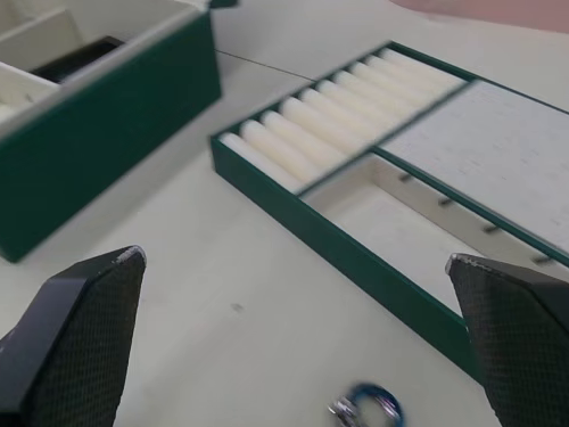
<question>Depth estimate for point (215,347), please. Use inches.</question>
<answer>7.0 in</answer>
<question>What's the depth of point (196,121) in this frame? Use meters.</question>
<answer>0.284 m</answer>
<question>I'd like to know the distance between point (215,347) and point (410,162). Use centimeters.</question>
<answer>13.0 cm</answer>
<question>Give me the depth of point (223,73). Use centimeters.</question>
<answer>32.7 cm</answer>
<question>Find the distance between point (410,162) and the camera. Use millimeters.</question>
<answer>226 mm</answer>
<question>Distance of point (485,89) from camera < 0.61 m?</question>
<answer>yes</answer>
